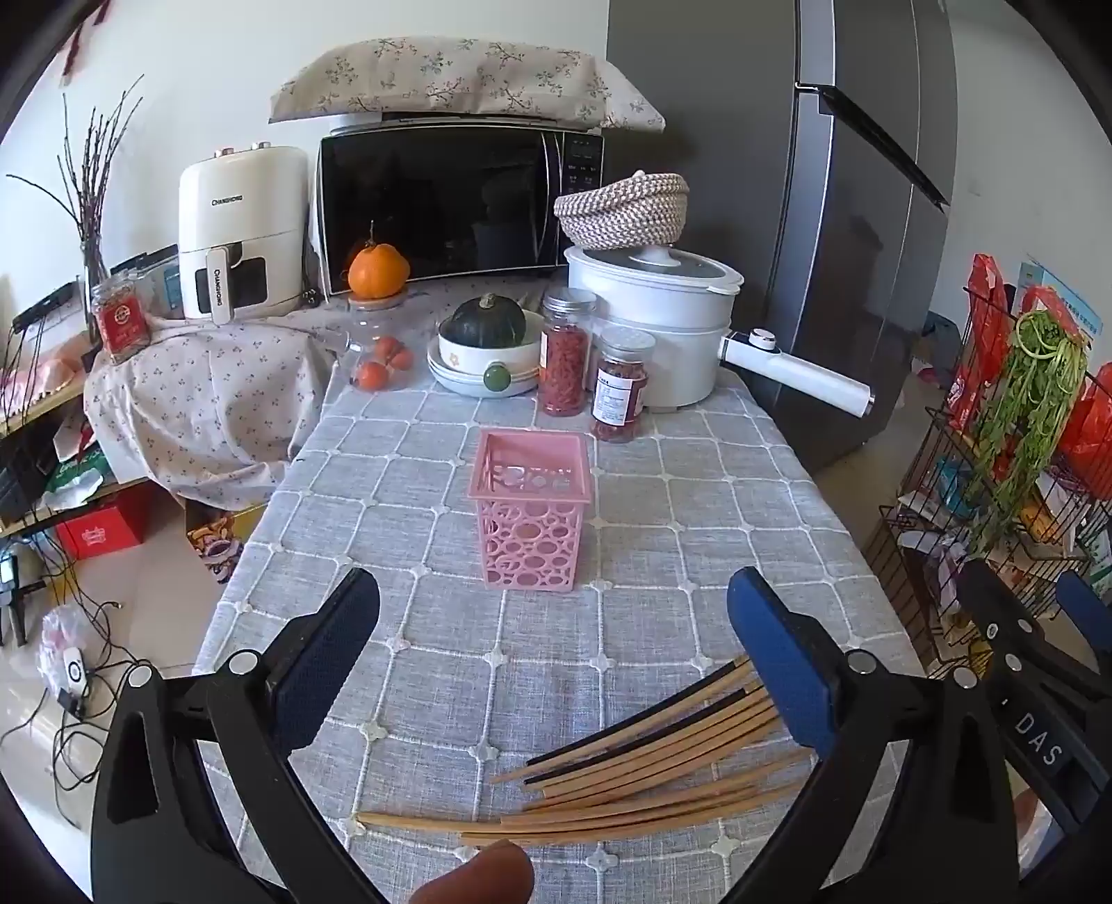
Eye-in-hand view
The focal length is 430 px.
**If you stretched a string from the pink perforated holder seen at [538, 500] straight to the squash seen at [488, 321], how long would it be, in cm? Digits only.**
34

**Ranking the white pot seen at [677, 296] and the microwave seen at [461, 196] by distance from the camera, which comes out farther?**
microwave

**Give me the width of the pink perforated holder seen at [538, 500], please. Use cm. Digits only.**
7

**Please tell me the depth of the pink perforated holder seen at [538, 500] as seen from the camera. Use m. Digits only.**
0.26

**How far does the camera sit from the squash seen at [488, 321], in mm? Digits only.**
522

